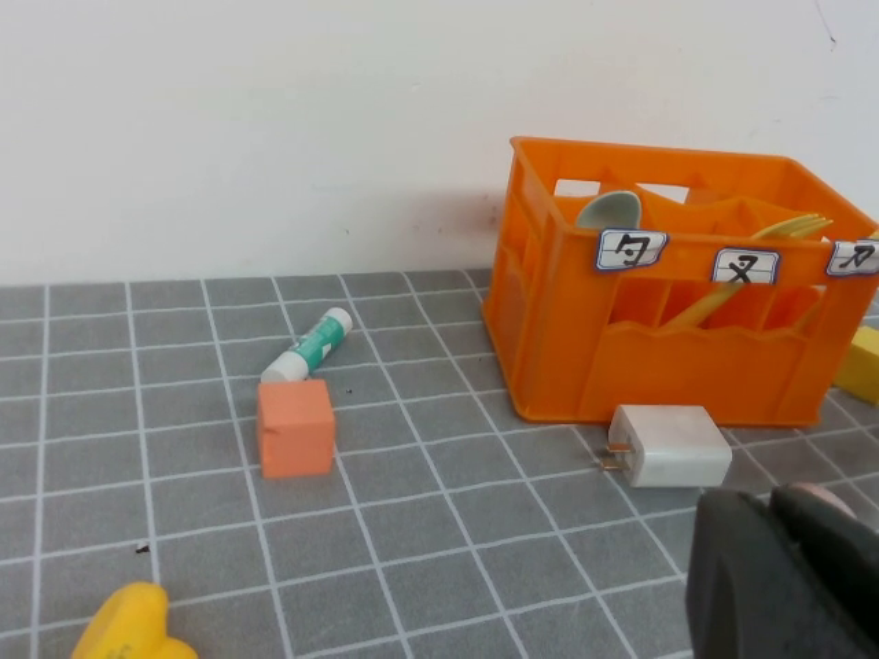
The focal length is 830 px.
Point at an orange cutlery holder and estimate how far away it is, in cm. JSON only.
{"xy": [661, 364], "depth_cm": 49.5}
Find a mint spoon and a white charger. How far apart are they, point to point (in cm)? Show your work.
Mint spoon: pixel (610, 209), depth ≈ 44.8 cm
White charger: pixel (669, 446), depth ≈ 46.1 cm
Gap in the image plane ≈ 13.5 cm
Depth gap = 46.1 − 44.8 = 1.3 cm
Total distance = √(gap in the image plane² + depth gap²) = √(13.5² + 1.3²) = 13.6 cm
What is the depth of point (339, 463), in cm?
46.4
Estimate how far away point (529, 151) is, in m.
0.551
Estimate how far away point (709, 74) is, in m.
0.645
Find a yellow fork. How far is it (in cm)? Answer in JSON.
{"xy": [790, 227], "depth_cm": 46.2}
